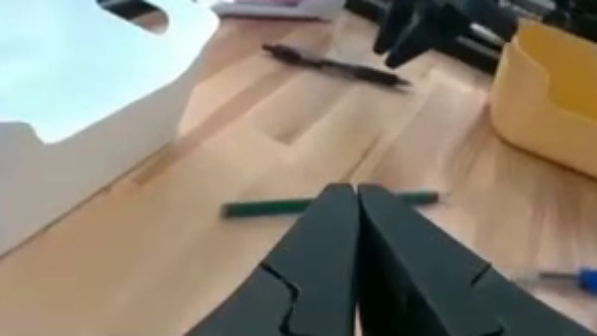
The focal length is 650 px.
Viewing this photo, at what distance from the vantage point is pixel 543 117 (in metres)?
0.54

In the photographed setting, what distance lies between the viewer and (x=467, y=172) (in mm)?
500

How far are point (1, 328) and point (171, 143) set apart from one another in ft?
0.55

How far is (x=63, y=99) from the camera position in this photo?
40.9cm

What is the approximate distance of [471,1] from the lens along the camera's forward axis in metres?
0.52

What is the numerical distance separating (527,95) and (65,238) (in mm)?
388

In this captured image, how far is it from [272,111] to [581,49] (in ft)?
1.08

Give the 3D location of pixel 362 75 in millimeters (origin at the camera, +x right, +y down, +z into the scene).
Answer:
(59, -86, 593)

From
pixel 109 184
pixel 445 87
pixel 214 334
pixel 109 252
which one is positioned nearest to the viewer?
pixel 214 334

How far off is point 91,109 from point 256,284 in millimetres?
364

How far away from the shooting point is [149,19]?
480 mm

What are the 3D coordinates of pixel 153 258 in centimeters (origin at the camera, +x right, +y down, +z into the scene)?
(-7.0, 4.3, 32.3)

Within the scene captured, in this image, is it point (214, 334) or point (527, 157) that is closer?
point (214, 334)

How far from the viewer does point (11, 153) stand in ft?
0.84

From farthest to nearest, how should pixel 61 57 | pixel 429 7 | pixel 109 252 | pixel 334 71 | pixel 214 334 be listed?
pixel 334 71 > pixel 429 7 > pixel 61 57 > pixel 109 252 > pixel 214 334

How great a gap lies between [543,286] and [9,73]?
0.36 metres

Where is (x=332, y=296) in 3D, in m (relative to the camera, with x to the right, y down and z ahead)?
(0.004, 0.013, 0.068)

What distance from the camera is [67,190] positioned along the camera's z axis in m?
0.31

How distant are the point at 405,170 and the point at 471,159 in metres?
0.08

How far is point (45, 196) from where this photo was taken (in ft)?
0.97

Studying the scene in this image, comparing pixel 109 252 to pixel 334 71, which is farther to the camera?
pixel 334 71

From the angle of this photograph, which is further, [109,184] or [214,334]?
[109,184]

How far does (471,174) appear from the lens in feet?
1.65
